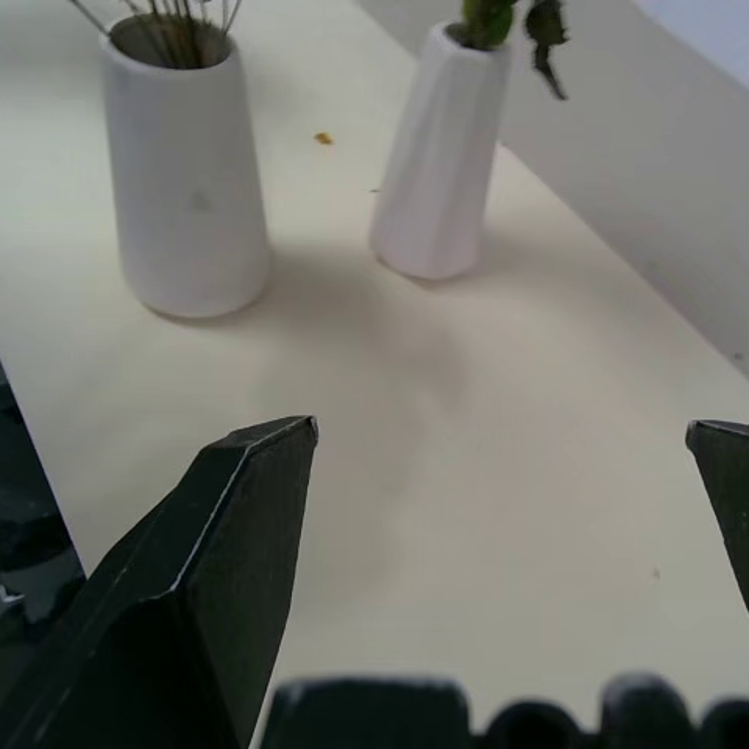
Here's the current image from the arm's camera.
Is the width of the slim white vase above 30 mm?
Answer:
yes
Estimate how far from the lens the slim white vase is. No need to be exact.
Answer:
356 mm
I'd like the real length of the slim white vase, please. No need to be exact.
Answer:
146 mm
